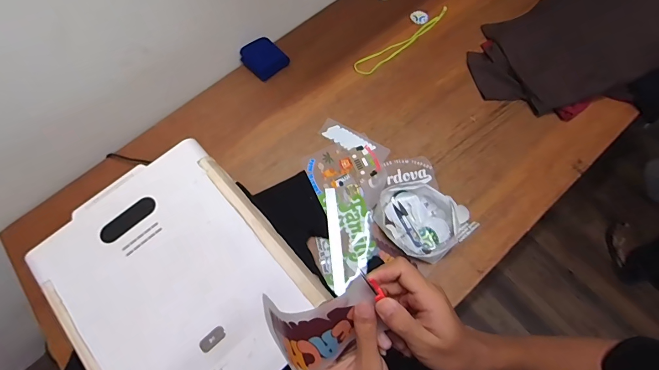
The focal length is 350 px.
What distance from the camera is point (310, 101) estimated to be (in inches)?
40.22

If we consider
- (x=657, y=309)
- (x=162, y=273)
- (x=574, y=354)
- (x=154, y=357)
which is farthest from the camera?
(x=657, y=309)

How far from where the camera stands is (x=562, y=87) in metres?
1.149

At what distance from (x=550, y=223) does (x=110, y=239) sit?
177.1 cm

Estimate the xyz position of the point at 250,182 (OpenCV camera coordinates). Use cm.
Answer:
(-20.6, -0.5, 91.7)

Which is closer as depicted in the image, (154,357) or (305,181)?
(154,357)

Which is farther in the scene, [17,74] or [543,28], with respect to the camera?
[543,28]

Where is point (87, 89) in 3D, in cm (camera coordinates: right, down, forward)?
(-62.0, -24.5, 90.2)

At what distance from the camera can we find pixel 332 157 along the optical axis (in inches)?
37.31

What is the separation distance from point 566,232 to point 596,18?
1.018 m

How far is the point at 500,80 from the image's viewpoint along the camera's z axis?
1006 millimetres

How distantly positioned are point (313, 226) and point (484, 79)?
2.144 feet

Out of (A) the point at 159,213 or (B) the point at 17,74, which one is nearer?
(A) the point at 159,213

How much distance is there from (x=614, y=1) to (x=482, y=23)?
0.328m

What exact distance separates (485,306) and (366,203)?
3.131 feet

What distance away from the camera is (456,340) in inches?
12.31

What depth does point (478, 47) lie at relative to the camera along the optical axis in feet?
3.444

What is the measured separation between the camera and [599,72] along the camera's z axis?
3.388 feet

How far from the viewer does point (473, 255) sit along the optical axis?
827mm

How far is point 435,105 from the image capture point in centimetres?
99.0

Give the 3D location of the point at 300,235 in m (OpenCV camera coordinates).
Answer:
(-0.070, 0.124, 0.868)

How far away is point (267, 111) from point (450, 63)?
21.95 inches

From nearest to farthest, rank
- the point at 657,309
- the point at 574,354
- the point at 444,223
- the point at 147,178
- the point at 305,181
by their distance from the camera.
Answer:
the point at 574,354, the point at 147,178, the point at 444,223, the point at 305,181, the point at 657,309
